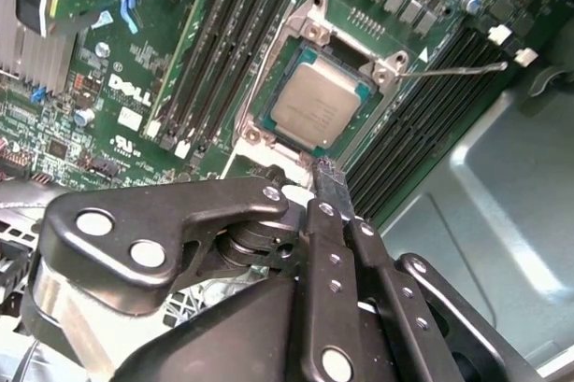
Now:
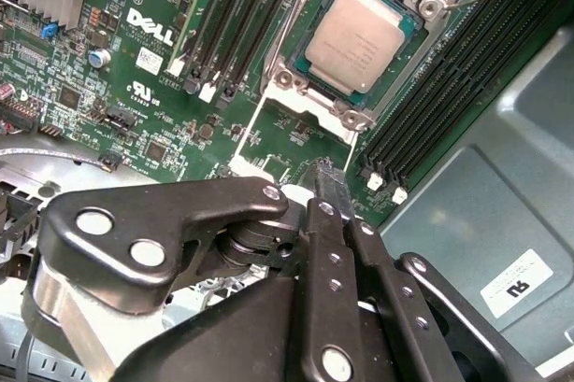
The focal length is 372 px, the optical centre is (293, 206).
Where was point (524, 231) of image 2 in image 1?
[461, 283]
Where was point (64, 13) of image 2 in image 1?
[51, 79]
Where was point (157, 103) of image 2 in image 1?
[138, 154]
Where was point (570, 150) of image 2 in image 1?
[502, 213]
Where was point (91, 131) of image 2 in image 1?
[78, 178]
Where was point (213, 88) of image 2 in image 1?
[188, 145]
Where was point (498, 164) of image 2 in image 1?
[446, 217]
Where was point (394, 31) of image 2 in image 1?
[350, 95]
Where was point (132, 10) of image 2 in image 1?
[113, 76]
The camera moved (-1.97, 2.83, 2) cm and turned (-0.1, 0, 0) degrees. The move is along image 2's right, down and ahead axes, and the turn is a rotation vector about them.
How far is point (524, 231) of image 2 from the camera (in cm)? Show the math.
Match in image 1: (461, 283)
Lens distortion: small
Corrected for the turn = (461, 283) rotated by (0.1, 0, 0) degrees = (461, 282)
Parallax in x = 461 − 524 = -63 px
Pixels from centre = 461 − 293 = 168 px
Depth = (focal length × move right − pixels from centre × move ahead) / parallax = (372 × (-1.97) − 168 × 2) / (-63) = (-732.84 − 336) / (-63) = -1068.84 / (-63) = 17.0 cm
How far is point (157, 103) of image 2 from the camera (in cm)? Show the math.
Match in image 1: (138, 154)
Lens distortion: small
Corrected for the turn = (138, 154) rotated by (0.1, 0, 0) degrees = (138, 153)
Parallax in y = 153 − 103 = 50 px
Pixels from centre = 153 − 206 = -53 px
Depth = (focal length × move down − pixels from centre × move ahead) / parallax = (372 × 2.83 − (-53) × 2) / 50 = (1052.76 − (-106)) / 50 = 1158.76 / 50 = 23.2 cm
